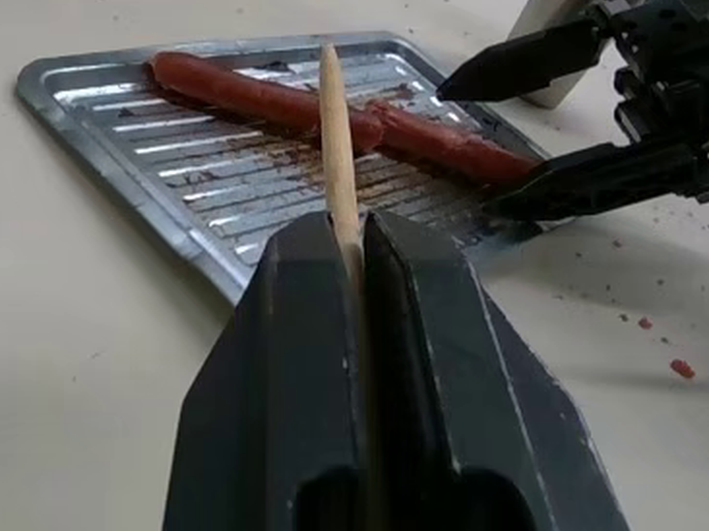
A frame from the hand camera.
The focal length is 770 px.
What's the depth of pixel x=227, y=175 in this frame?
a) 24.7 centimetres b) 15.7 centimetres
a)
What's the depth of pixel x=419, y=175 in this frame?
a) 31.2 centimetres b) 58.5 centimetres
a)
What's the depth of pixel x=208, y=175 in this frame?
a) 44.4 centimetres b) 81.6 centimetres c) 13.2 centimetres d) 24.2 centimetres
d)
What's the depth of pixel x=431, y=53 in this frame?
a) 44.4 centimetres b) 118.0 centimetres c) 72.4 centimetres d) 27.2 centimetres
a)
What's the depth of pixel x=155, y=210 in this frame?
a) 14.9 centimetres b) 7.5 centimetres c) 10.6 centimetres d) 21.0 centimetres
d)
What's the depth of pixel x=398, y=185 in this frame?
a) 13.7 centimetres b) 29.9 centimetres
b)
